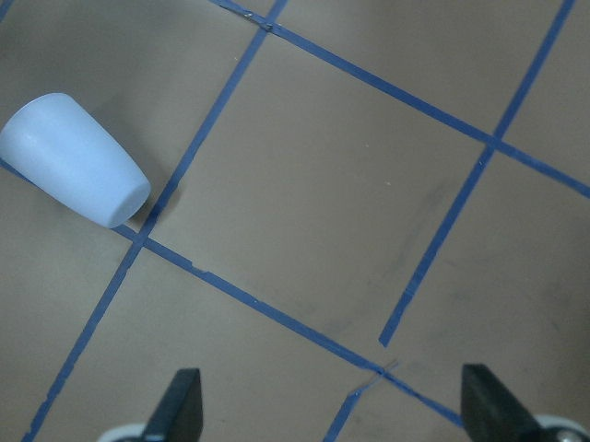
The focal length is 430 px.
What's the planar correction from the current tool axis to the cup at x=52, y=140?
left 208 millimeters; up 104 millimeters
Forward gap along the tool axis between gripper tips and the cup at x=52, y=140?
187 millimeters
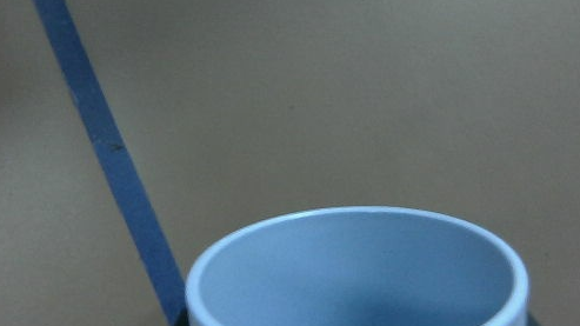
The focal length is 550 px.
What's the planar correction from the current tool axis to the cup at x=346, y=307?
left 1 millimeter; up 6 millimeters
